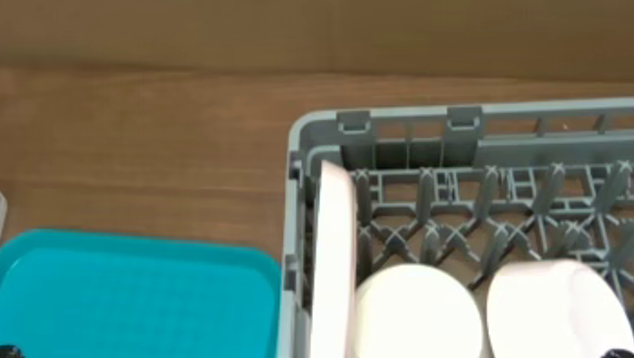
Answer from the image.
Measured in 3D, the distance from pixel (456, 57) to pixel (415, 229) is 8.2 in.
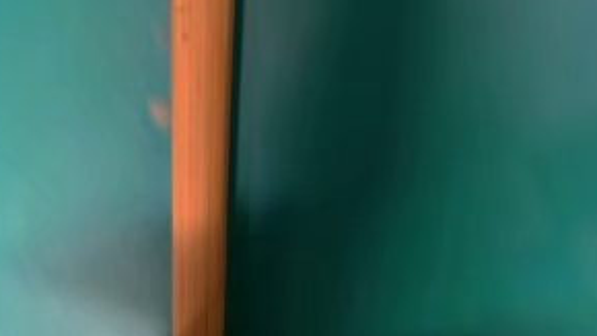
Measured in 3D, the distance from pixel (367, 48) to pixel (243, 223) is 1.0 in.
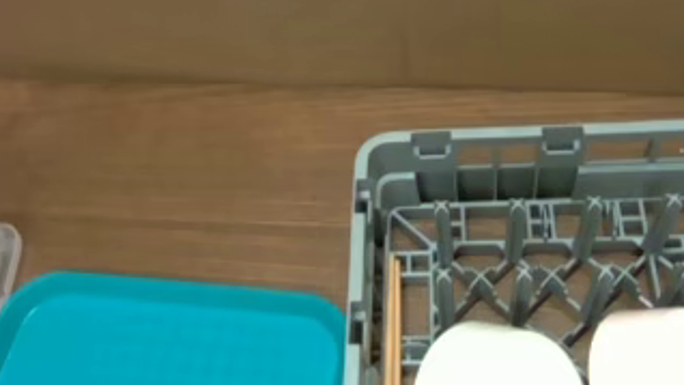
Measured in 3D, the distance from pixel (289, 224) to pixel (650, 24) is 13.7 in.
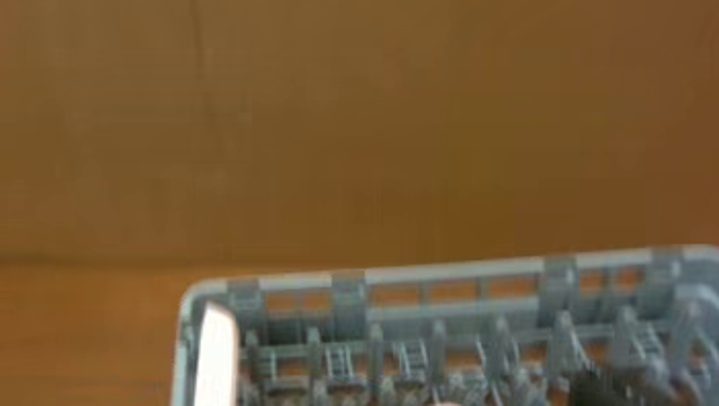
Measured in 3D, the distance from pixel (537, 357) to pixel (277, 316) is 9.8 in.
